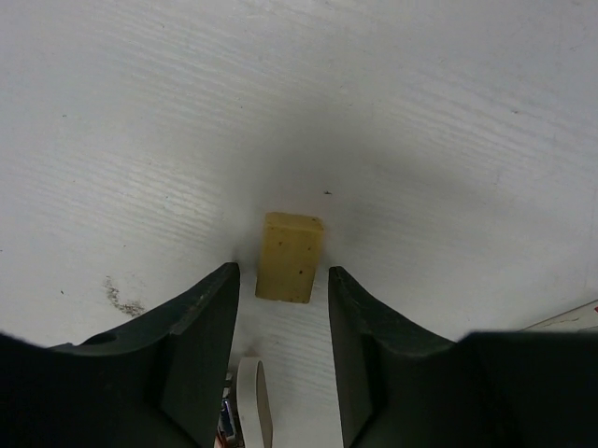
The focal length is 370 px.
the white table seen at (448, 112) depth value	126 mm
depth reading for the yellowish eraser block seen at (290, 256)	136 mm
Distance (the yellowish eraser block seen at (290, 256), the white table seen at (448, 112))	76 mm
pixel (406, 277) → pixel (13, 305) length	169 mm
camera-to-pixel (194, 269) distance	150 mm
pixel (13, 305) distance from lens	156 mm
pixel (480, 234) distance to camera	145 mm
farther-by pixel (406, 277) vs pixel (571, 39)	36 mm
